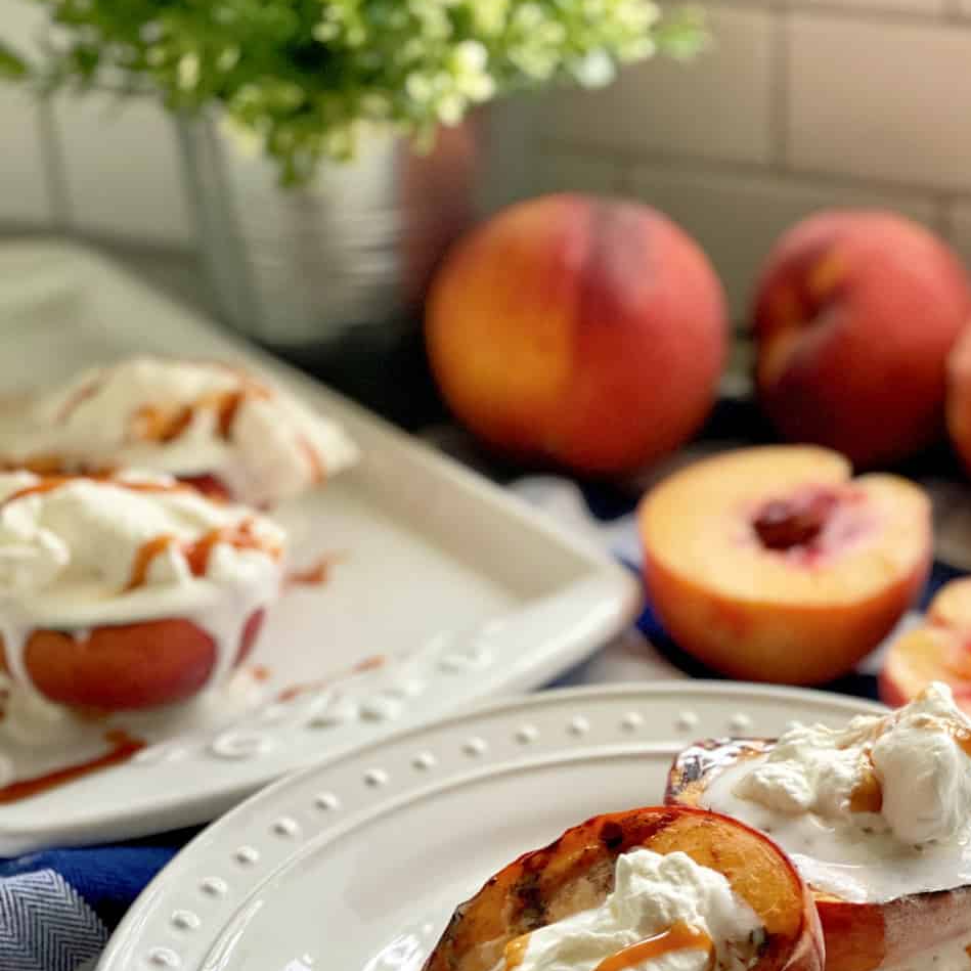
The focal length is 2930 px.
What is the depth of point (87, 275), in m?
0.929
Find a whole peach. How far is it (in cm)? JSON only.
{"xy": [577, 335], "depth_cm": 79.8}
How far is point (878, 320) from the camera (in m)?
0.808
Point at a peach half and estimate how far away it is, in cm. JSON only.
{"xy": [766, 960], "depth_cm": 51.6}
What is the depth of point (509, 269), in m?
0.807
